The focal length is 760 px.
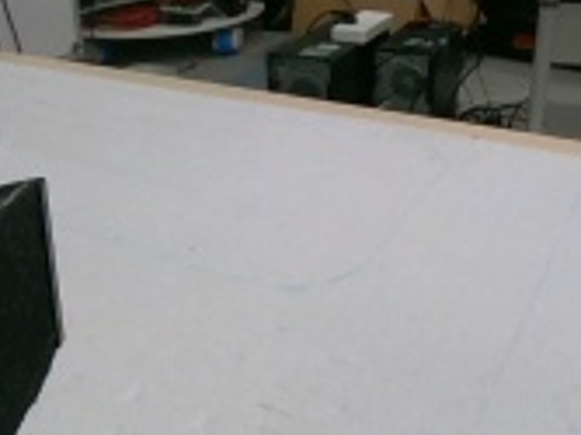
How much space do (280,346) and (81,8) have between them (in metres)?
2.957

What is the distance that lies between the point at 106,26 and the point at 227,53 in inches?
19.17

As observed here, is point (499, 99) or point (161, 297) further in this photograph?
point (499, 99)

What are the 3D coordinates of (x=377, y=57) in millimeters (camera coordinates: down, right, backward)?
(-384, 207, -1802)

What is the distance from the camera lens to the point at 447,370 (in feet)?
0.868

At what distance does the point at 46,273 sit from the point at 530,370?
0.209m

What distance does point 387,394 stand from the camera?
0.834 ft

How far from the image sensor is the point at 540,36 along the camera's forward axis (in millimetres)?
1741

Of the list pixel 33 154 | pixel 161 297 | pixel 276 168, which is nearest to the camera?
pixel 161 297

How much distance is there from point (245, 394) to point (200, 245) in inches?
4.16

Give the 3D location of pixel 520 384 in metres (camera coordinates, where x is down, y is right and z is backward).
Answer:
(0.056, 0.077, -0.258)

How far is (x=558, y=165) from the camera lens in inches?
16.63

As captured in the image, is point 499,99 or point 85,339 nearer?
point 85,339

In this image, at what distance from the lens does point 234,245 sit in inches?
13.61

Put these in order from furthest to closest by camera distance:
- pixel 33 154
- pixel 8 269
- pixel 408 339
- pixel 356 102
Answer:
pixel 356 102 → pixel 33 154 → pixel 408 339 → pixel 8 269

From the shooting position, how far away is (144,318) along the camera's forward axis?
11.65 inches

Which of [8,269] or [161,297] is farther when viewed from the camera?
[161,297]

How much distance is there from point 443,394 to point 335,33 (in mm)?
1609

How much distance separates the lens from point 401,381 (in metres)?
0.260

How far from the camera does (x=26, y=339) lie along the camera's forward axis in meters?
0.088

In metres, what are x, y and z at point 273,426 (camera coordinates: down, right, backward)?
(0.066, -0.006, -0.241)

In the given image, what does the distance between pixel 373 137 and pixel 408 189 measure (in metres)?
0.078

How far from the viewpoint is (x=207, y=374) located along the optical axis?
0.870 ft
